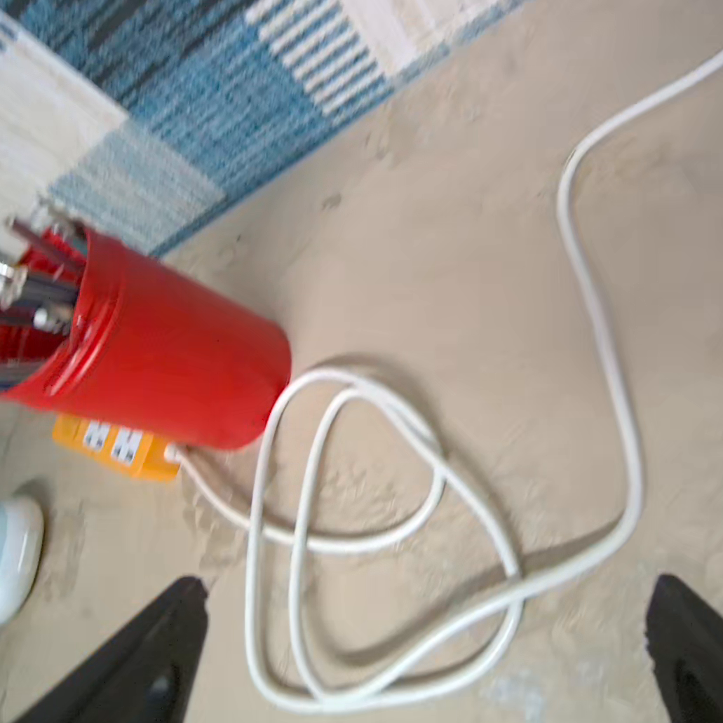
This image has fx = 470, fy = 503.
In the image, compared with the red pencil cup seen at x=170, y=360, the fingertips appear lower.
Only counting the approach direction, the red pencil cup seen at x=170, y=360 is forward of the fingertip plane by 190 mm.
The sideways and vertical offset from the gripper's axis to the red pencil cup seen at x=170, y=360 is 159 mm left and 51 mm down.
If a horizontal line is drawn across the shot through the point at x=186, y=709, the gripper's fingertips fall above it.
